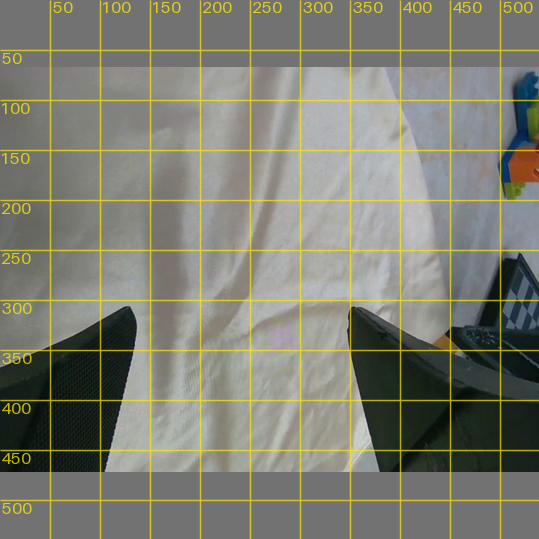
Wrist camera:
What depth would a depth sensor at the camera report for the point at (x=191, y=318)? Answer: ~23.5 cm
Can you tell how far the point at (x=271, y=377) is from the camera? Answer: ~29.4 cm
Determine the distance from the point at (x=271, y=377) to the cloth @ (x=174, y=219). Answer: ~15.2 cm
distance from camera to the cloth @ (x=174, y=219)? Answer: ~21.5 cm
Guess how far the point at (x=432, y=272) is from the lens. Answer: ~43.3 cm
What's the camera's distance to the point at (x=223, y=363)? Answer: ~26.0 cm
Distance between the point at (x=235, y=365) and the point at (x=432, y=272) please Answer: ~27.7 cm
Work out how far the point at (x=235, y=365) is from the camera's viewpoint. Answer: ~26.7 cm
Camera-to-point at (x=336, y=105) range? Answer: ~28.6 cm
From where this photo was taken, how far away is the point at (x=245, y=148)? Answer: ~23.8 cm
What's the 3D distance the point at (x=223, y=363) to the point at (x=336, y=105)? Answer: ~21.4 cm
